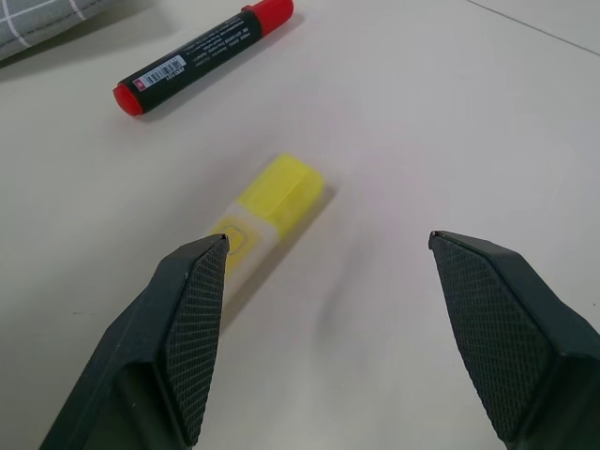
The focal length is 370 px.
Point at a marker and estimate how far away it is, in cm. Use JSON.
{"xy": [202, 54], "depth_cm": 20.8}
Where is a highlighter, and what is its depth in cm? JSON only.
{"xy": [265, 209], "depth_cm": 16.4}
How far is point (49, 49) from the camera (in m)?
0.226
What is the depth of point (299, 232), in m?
0.165
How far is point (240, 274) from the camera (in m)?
0.151
